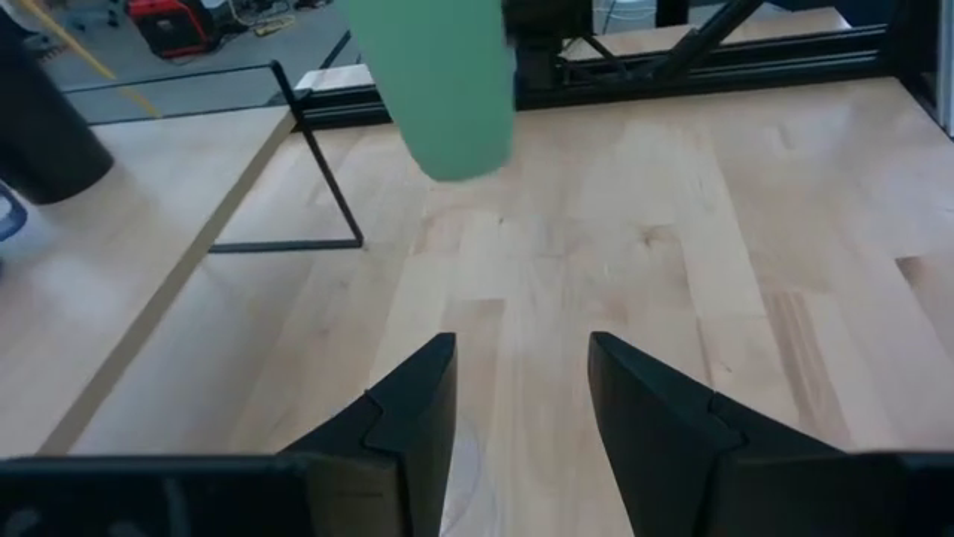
The sideways correction needed to align the end effector with the dark handled mug is 0.287m left.
Depth-wise, along the approach, the dark handled mug lies in front of the fingers by 0.180m.
In the photo, the black tumbler is found to the left of the gripper.
The TCP, moving up or down in the tool frame to center on the black tumbler, needs to go 0.020m up.
Depth-wise, along the approach, the black tumbler lies in front of the fingers by 0.220m.
